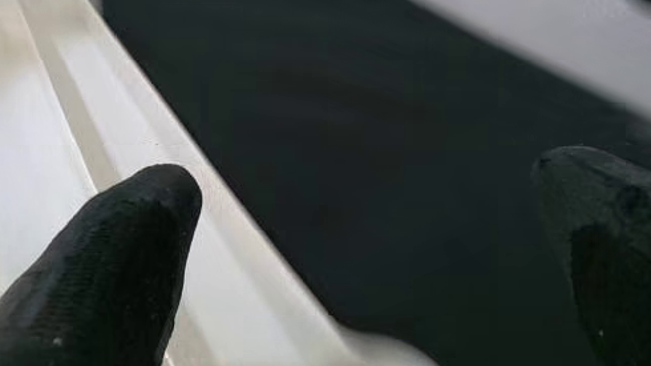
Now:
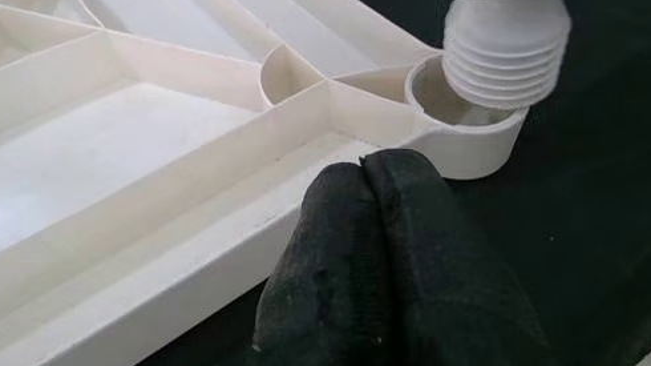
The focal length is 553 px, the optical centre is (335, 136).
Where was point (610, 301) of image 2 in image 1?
out of view
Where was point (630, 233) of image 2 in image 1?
out of view
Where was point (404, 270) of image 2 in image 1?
on the gripper
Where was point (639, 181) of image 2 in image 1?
out of view
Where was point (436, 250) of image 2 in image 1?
on the gripper
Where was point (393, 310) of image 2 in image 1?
on the gripper
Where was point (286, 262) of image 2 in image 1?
on the gripper
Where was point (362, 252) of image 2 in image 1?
on the gripper
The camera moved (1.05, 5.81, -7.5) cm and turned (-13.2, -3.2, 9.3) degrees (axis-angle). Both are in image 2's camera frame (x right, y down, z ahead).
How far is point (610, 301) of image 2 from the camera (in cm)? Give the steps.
In image 1: out of view, so can't triangulate
Depth ≈ 20.1 cm
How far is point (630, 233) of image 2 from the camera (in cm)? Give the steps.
In image 1: out of view, so can't triangulate
Depth ≈ 21.9 cm
